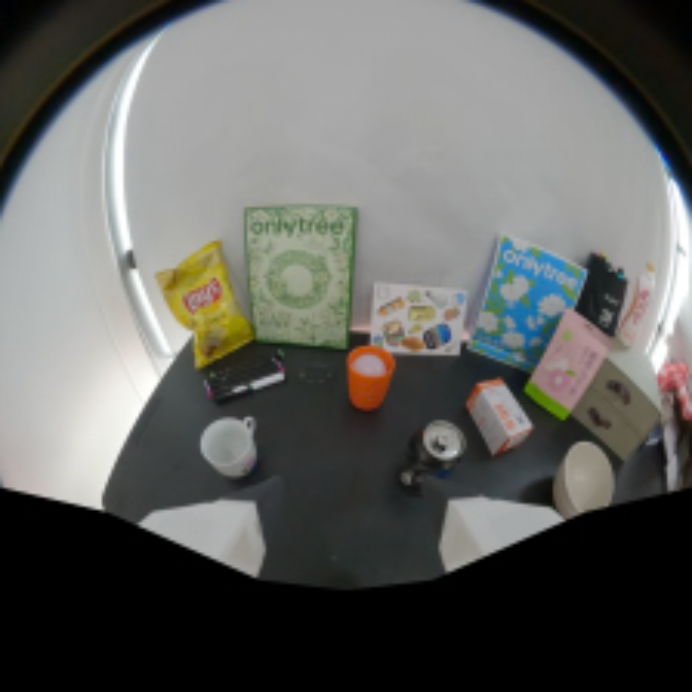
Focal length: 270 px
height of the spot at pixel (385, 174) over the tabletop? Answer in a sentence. It's 0.356 m up.
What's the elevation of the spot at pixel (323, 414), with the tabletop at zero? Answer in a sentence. It's 0.000 m up.
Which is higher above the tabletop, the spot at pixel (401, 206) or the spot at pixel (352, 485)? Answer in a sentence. It's the spot at pixel (401, 206).
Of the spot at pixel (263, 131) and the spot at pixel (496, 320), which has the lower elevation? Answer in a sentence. The spot at pixel (496, 320) is lower.
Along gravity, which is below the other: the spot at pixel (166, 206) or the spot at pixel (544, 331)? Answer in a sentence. The spot at pixel (544, 331) is lower.
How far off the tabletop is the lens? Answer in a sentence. It's 0.371 m up.
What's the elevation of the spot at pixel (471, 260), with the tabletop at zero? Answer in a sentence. Its height is 0.209 m.
